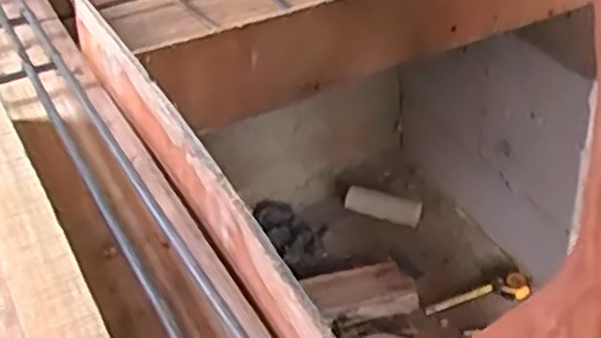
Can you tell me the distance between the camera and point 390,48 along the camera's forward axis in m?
0.916

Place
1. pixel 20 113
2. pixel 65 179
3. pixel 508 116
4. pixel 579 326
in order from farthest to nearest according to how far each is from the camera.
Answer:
pixel 508 116 → pixel 20 113 → pixel 65 179 → pixel 579 326

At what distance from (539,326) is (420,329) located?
1214 mm

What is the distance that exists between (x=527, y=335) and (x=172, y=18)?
72.1 centimetres

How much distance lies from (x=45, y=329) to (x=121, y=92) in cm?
28.1

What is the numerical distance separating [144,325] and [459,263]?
1366mm

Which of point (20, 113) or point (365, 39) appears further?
point (365, 39)

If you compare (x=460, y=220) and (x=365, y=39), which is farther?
(x=460, y=220)

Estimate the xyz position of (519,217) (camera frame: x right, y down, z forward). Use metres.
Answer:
(0.468, 0.106, 1.556)

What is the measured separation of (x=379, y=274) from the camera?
164.3cm

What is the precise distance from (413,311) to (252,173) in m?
0.516

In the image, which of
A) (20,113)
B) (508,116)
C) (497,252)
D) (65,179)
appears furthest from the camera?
(497,252)

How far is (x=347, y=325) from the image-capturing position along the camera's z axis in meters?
1.548

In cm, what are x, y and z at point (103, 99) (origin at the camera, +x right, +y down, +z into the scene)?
(-16.7, -6.2, 68.1)

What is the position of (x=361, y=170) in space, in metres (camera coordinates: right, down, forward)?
(0.153, 0.005, 1.858)

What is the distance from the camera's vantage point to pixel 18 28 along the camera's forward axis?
2.594ft

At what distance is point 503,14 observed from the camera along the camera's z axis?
968 mm

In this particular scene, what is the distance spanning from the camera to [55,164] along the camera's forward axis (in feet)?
1.938

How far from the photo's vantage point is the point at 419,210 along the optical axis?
1.795 meters

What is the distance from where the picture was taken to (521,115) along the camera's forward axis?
146.8 cm

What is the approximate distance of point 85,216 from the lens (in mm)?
551

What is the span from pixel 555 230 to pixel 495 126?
10.04 inches
